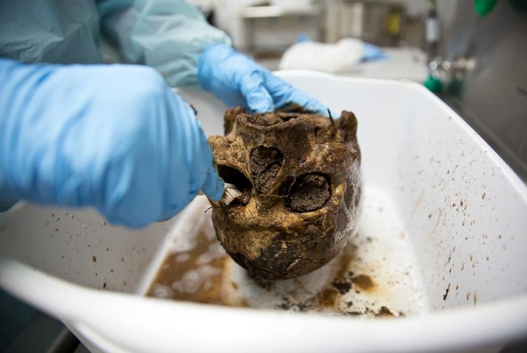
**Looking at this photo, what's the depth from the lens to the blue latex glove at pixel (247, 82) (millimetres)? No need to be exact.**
474

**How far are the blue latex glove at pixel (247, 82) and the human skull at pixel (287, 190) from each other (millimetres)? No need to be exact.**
178

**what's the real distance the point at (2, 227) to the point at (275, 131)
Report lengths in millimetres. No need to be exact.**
205

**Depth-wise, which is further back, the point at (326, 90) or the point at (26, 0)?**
point at (326, 90)

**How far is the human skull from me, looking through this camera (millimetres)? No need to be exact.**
344

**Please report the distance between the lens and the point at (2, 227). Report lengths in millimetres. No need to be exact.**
297

